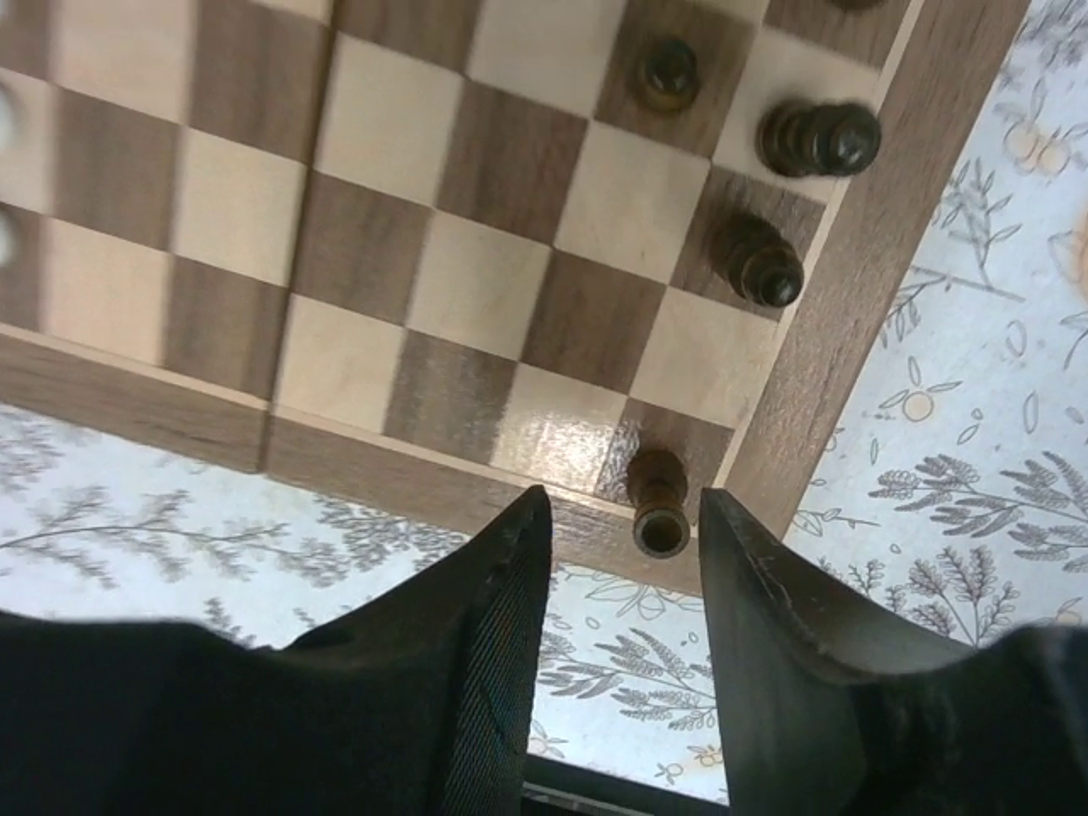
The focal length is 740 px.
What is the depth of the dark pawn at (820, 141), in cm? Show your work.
Actual span ~ 1.2 cm
Edges: (820, 106), (820, 174)
Span in pixels = 174 - 106 = 68 px
Distance = focal length * actual span / span in pixels = 740 * 1.2 / 68 = 13.1 cm
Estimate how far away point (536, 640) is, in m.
0.120
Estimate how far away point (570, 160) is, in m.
0.172
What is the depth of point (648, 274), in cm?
18.1
